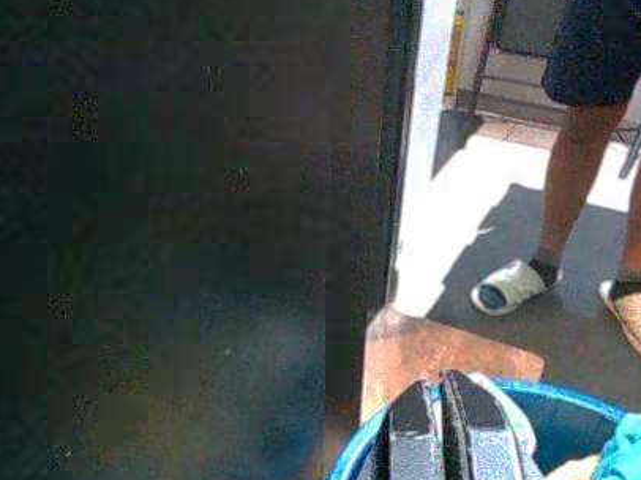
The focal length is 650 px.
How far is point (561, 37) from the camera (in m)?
1.261
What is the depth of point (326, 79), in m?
0.337
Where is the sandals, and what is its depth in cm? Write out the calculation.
Location: (515, 283)
Endpoints: (504, 267), (525, 302)
Apparent span = sqrt((525 - 504)^2 + (302 - 267)^2) = 41 px
Physical span: about 10.1 cm
Distance = focal length * physical span / apparent span = 650 * 10.1 / 41 = 160.1 cm
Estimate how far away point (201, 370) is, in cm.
29.5
